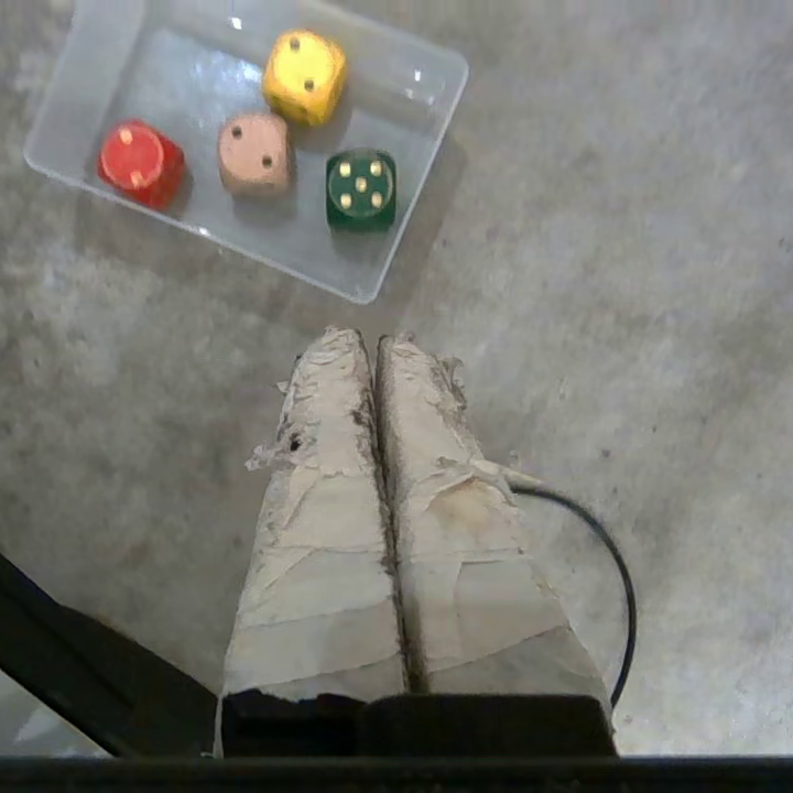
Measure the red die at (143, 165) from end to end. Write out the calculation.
True size ≈ 6.2 cm
Endpoints: (103, 141), (180, 187)
Size in pixels = sqrt((180 - 103)^2 + (187 - 141)^2) = 90 px
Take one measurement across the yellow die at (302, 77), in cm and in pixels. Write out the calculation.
True size ≈ 5.6 cm
Endpoints: (265, 65), (342, 91)
Size in pixels = sqrt((342 - 265)^2 + (91 - 65)^2) = 81 px
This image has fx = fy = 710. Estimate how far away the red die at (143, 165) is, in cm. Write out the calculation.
Distance from the camera = focal length * true size / size in pixels = 710 * 6.2 / 90 = 48.9 cm
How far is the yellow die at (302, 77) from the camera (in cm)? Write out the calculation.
Distance from the camera = focal length * true size / size in pixels = 710 * 5.6 / 81 = 49.1 cm
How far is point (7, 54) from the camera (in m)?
0.558
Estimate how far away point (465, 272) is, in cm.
54.6
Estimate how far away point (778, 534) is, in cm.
54.4
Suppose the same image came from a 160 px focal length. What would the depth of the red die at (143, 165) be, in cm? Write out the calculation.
Distance from the camera = focal length * true size / size in pixels = 160 * 6.2 / 90 = 11.0 cm
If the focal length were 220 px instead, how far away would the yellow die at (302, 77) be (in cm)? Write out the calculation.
Distance from the camera = focal length * true size / size in pixels = 220 * 5.6 / 81 = 15.2 cm
